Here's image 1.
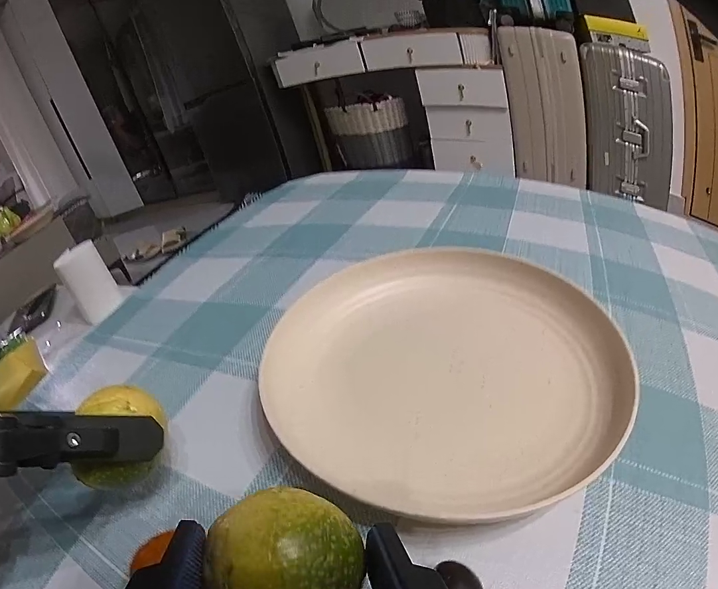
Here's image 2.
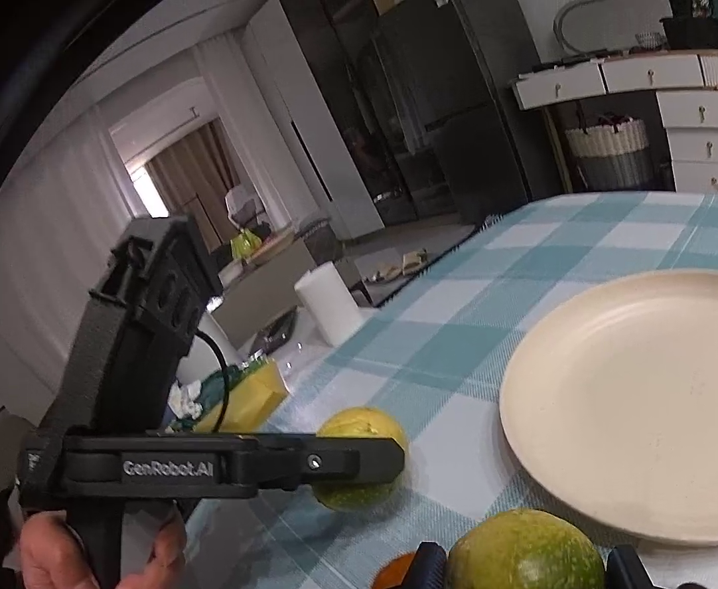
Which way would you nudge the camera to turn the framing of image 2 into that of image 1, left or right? right
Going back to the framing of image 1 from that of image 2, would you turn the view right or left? right
